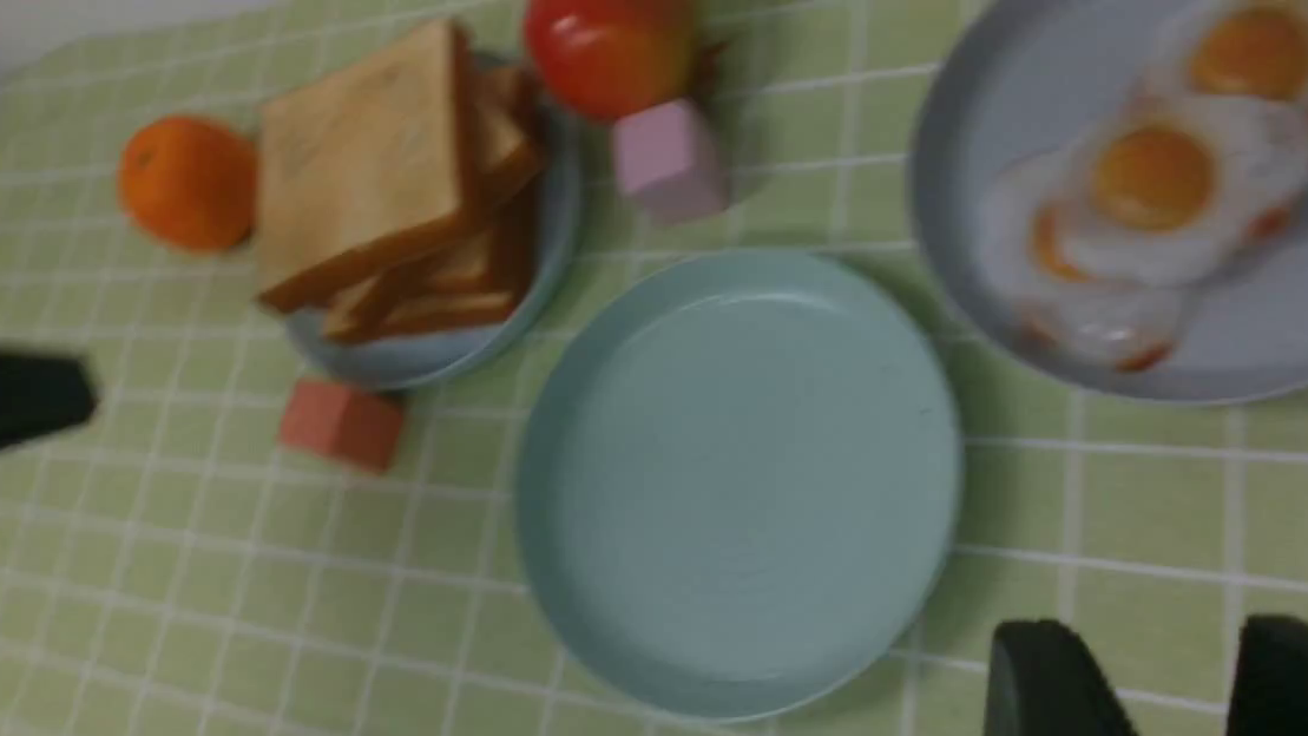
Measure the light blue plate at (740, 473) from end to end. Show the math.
Real size: about 17.7 cm
Endpoints: (624, 690), (855, 275)
Apparent size = sqrt((855 - 624)^2 + (690 - 275)^2) = 475 px
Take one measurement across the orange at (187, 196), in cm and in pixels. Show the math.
Real size: about 7.0 cm
Endpoints: (187, 116), (187, 249)
Apparent size = 249 - 116 = 133 px
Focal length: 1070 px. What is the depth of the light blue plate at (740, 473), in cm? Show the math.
Distance from the camera = focal length * real size / apparent size = 1070 * 17.7 / 475 = 39.9 cm
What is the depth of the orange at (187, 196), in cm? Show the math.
Distance from the camera = focal length * real size / apparent size = 1070 * 7.0 / 133 = 56.3 cm
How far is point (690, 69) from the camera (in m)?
0.453
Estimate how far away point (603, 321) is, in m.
0.448
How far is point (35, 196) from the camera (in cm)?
73.3
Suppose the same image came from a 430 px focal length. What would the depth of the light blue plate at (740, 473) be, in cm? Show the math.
Distance from the camera = focal length * real size / apparent size = 430 * 17.7 / 475 = 16.0 cm
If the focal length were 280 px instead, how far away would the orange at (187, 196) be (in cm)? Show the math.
Distance from the camera = focal length * real size / apparent size = 280 * 7.0 / 133 = 14.7 cm
